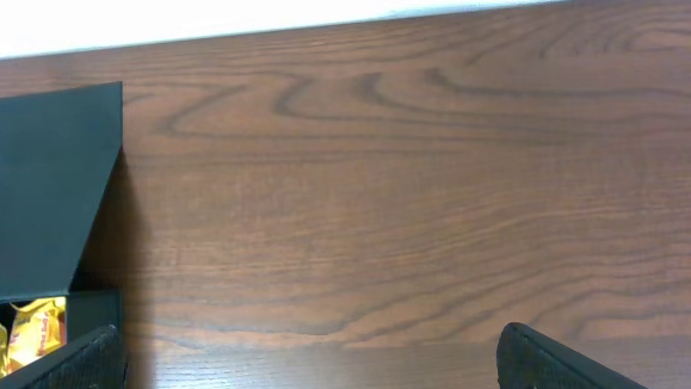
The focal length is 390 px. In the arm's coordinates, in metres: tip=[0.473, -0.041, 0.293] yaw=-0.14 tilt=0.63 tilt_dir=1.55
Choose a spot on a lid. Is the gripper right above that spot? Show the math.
Lid: at (13, 208)
Where the gripper would land: (334, 306)
Offset right in the image ≈ -0.327 m
Offset up in the image ≈ 0.095 m
Image right, in the arm's axes = (cos(yaw), sin(yaw)) = (cos(-0.14), sin(-0.14)) = (0.990, -0.140)
Image up, in the arm's axes = (-sin(yaw), cos(yaw)) = (0.140, 0.990)
Move = offset right × image right + offset up × image up = -0.327 × (0.990, -0.140) + 0.095 × (0.140, 0.990) = (-0.310, 0.140) m
Target = tip + move = (0.473, -0.041) + (-0.310, 0.140) = (0.163, 0.099) m
Distance to move = √((-0.310)² + 0.140²) = 0.340 m
Lined up (within 0.02 m)? 0.340 ≥ 0.02, so no
